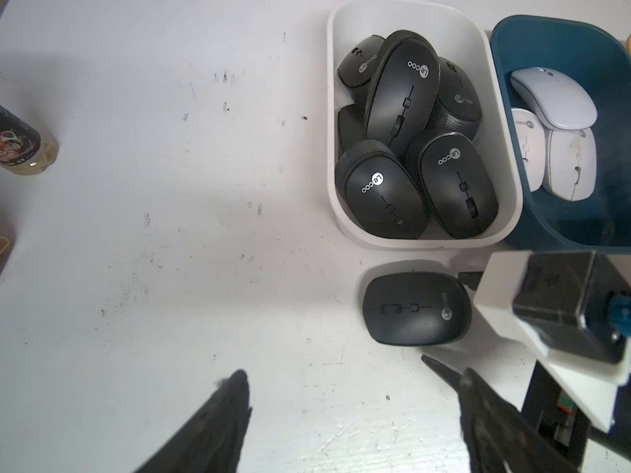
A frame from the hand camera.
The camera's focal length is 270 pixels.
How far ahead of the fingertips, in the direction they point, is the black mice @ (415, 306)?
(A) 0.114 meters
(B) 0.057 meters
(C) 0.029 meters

A

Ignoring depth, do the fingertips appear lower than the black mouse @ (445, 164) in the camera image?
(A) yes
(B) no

A

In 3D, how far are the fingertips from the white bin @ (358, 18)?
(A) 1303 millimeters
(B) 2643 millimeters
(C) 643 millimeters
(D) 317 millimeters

D

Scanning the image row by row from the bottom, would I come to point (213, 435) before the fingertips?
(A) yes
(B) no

A

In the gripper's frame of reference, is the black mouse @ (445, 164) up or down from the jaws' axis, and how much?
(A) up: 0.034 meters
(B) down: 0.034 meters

A

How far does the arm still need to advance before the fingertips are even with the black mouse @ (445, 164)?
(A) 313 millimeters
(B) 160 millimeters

B

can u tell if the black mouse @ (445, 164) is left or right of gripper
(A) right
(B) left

A

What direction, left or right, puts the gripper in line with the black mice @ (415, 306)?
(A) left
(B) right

B

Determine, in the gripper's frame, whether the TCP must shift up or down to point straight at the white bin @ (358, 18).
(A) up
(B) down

A

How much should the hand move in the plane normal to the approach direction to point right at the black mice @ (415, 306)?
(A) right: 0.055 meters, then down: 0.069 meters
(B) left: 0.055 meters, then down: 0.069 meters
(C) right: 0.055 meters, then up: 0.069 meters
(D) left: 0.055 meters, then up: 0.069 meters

A

